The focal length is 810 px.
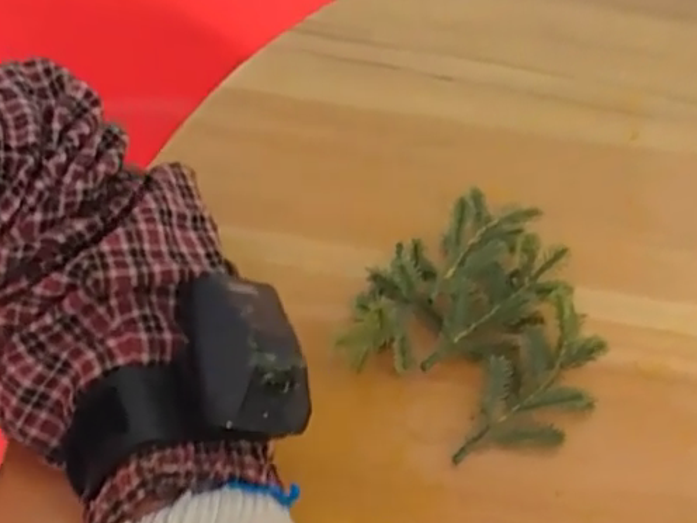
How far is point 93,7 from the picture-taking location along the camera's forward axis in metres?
0.953

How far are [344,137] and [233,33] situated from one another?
1.604 feet

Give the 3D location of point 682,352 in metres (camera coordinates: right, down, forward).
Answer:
(0.153, 0.042, 0.366)

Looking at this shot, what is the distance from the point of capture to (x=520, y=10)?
59.1 cm

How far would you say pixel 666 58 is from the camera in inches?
21.41

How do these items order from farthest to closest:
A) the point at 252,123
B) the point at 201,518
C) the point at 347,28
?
1. the point at 347,28
2. the point at 252,123
3. the point at 201,518

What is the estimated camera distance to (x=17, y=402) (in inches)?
11.01

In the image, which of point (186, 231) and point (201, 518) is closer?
point (201, 518)

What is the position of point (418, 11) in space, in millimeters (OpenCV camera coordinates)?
(48, -169, 571)

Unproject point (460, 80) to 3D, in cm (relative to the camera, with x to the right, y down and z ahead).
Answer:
(7.0, -11.1, 51.7)

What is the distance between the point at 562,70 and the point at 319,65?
6.03 inches

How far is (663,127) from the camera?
495mm

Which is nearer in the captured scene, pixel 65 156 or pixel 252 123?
pixel 65 156

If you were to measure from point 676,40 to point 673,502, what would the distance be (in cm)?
36.1

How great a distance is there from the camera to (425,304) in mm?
352

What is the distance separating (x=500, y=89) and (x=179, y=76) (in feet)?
1.829

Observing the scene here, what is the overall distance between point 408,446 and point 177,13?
72.5 cm

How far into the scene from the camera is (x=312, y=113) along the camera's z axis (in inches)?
19.11

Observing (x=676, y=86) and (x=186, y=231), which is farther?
(x=676, y=86)

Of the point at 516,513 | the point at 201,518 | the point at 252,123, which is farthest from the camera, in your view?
the point at 252,123

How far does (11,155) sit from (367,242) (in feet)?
0.551

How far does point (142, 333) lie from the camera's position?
11.14 inches

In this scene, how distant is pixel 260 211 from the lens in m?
0.422
